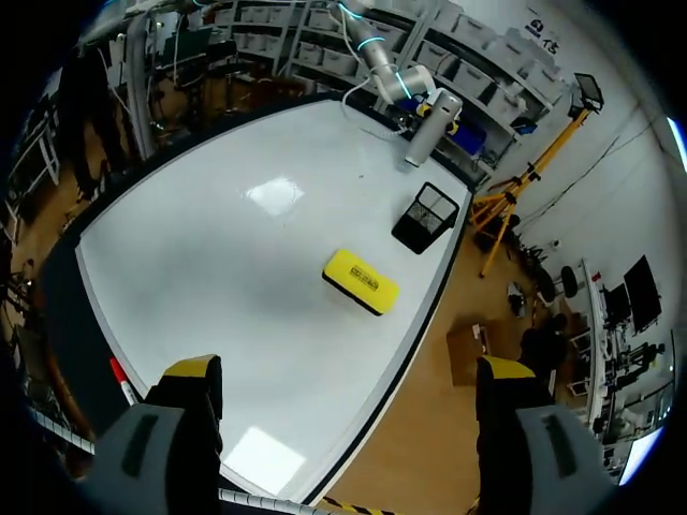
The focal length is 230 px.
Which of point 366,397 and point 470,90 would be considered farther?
point 470,90

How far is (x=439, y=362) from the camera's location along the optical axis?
45.88 inches

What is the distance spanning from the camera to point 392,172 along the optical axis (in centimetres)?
52.3

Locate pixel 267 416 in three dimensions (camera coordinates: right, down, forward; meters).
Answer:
(-0.099, 0.187, 0.214)

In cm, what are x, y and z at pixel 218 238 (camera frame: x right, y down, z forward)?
(-20.1, -3.6, 30.5)

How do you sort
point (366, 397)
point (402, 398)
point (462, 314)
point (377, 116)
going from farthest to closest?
1. point (462, 314)
2. point (402, 398)
3. point (377, 116)
4. point (366, 397)

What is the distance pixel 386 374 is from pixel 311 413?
0.385 feet

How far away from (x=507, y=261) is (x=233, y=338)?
2.392 meters

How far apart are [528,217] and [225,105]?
3.248 m

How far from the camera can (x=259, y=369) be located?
9.49 inches

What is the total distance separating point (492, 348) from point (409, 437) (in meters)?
0.710

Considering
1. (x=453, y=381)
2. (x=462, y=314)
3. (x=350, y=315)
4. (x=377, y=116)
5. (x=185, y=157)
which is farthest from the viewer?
(x=462, y=314)

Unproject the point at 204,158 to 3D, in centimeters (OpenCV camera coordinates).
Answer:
(-30.5, -21.9, 36.8)

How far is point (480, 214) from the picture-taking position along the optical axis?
170.5 cm

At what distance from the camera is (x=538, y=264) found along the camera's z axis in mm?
2067

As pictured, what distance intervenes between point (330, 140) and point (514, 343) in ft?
6.450

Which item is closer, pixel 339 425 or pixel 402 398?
pixel 339 425

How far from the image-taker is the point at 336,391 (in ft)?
0.847

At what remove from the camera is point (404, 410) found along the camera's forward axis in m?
0.973

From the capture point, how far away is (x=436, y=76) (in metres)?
1.205

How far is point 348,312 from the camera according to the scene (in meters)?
0.317

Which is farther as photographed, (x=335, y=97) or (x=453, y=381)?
(x=453, y=381)

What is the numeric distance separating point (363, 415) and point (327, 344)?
0.364 feet
